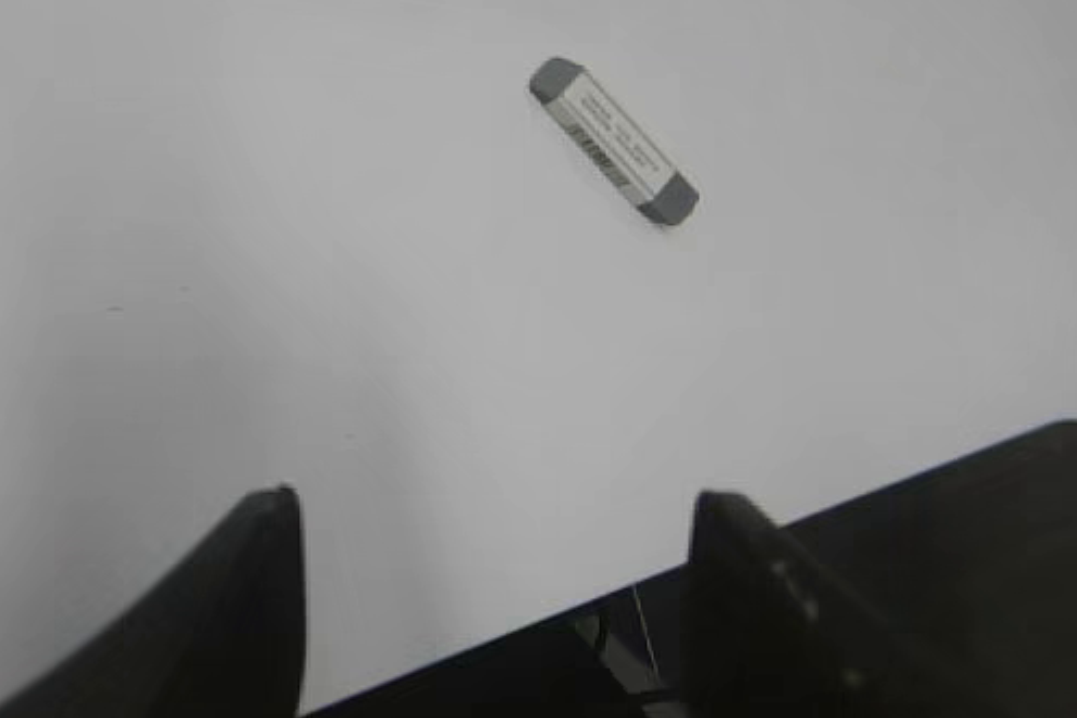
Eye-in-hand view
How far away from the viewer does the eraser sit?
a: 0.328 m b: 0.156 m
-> a
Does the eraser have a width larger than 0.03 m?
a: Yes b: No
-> b
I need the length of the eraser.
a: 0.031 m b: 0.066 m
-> b
